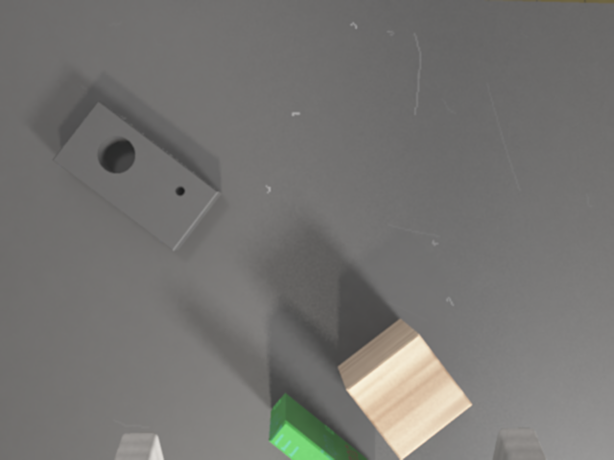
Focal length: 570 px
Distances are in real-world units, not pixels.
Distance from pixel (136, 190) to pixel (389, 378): 13 centimetres
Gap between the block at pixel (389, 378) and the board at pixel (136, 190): 9 centimetres
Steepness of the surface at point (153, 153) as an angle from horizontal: 0°
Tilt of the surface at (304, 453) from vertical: 90°
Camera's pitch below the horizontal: 88°
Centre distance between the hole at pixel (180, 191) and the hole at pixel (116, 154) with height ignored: 3 centimetres
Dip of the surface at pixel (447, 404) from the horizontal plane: 0°
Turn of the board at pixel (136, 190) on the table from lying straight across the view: 37°
